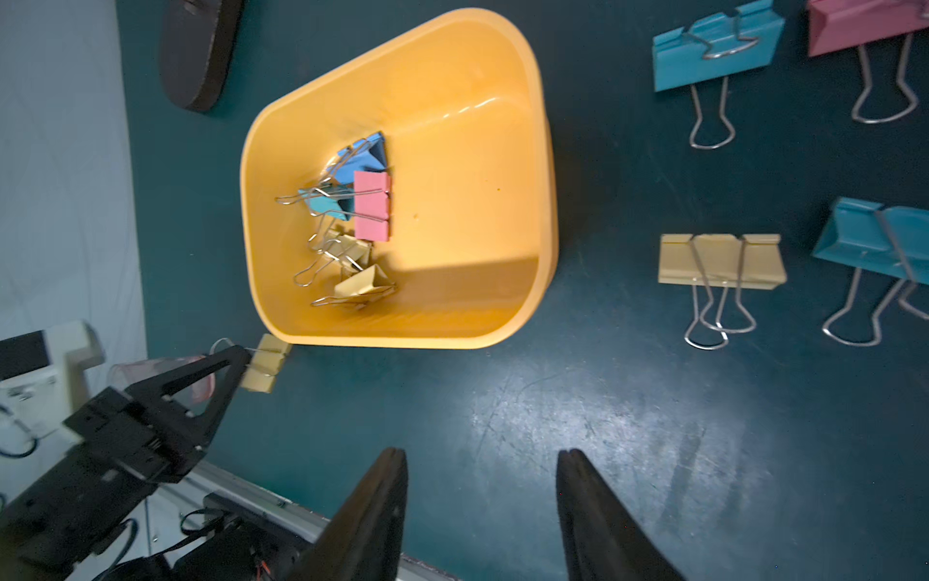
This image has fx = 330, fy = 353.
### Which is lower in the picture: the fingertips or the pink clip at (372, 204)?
In the picture, the fingertips appear lower than the pink clip at (372, 204).

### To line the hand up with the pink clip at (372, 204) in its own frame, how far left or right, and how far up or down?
It's 84 mm left and 23 mm up.

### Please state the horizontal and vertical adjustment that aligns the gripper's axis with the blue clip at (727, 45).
It's 124 mm right and 115 mm up.

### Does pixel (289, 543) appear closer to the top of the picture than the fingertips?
No.

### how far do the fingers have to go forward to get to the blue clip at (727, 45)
About 132 mm along the axis.

